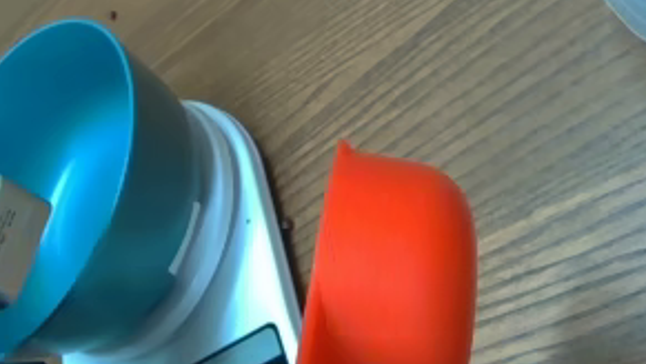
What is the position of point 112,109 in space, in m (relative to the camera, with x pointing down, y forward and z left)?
(-0.040, 0.392, 0.115)

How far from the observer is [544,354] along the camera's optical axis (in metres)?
0.274

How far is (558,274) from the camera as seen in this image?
28.0cm

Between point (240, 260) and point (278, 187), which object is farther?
point (278, 187)

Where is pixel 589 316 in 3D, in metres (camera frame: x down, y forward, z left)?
(0.050, 0.269, -0.098)

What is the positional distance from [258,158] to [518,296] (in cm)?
15.3

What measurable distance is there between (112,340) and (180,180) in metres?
0.082

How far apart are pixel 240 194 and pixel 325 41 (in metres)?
0.099

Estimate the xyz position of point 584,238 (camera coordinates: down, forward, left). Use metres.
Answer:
(0.022, 0.279, -0.101)

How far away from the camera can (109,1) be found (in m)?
0.537

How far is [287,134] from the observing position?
1.270 ft

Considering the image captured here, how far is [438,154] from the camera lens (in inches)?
12.94

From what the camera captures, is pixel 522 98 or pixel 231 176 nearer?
pixel 522 98

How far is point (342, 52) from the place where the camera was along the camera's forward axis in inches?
15.06

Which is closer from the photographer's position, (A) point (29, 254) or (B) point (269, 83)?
(A) point (29, 254)

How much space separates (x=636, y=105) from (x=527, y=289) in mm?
84

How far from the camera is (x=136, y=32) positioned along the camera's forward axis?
0.503 m

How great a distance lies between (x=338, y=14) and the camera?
1.292 ft

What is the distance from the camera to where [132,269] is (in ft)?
1.003

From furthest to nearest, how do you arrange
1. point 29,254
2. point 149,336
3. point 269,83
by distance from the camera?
point 269,83
point 149,336
point 29,254

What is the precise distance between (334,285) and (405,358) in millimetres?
17

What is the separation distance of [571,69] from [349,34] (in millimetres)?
125

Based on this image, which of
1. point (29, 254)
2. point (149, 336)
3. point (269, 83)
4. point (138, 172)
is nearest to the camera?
point (29, 254)
